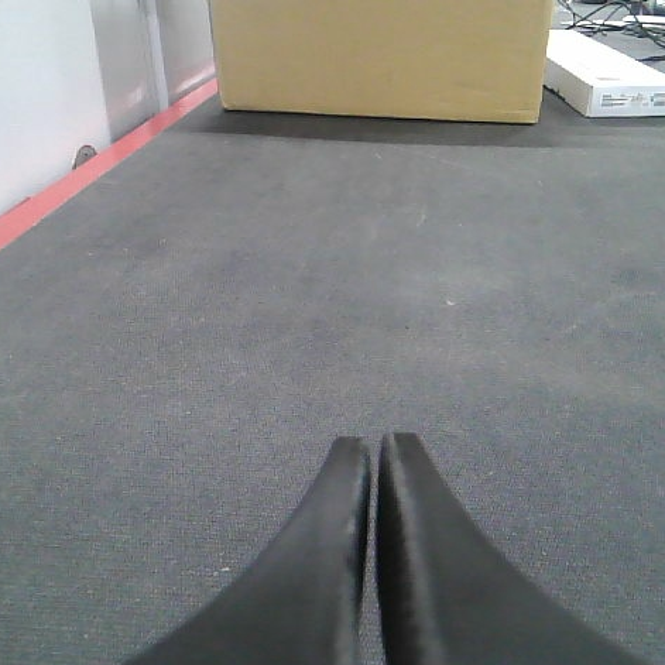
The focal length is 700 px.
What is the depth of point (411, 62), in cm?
96.1
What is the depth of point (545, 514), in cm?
32.7
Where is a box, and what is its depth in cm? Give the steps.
Pixel: (442, 60)
Edges: (216, 61), (544, 61)
Size in pixels = 544 - 216 = 328 px
True size ~ 45.1 cm
Depth = focal length * true size / size in pixels = 700 * 45.1 / 328 = 96.2 cm
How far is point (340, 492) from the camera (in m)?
0.096
